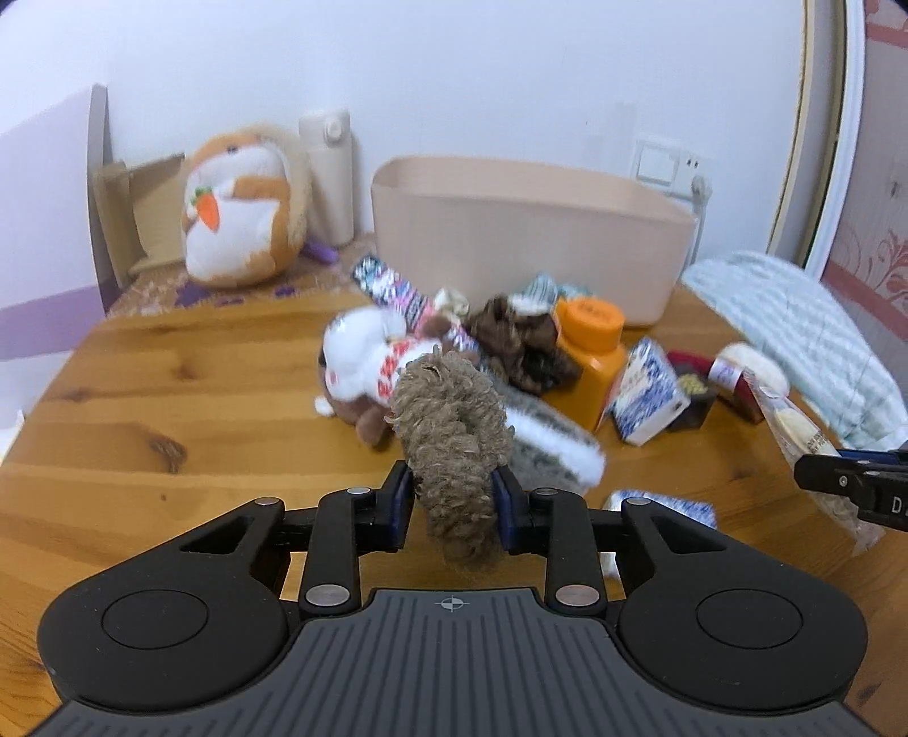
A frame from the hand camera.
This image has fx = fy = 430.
Which way should I slide the crop box to centre the cardboard box at (140, 200), right or left?
Answer:
left
Suppose the frame gets spun around a half turn. Would the fuzzy brown scrunchie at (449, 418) then be to the right or left of the brown-and-white squirrel plush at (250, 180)?
Answer:
left
If the brown-and-white squirrel plush were moved to exactly where the fuzzy brown scrunchie is, would it look smaller in the photo?
Answer:
no
Suppose I flip the picture like a mirror. Where does the fuzzy brown scrunchie land relative to the brown-and-white squirrel plush: left or right?
Answer:
left
If someone wrote a minus sign in front of their answer for the length of the brown-and-white squirrel plush minus the length of the fuzzy brown scrunchie, did they err?
Answer:
yes
Relative to the fuzzy brown scrunchie, does the brown-and-white squirrel plush belong to the foreground or the background of the shot?
Answer:
the background
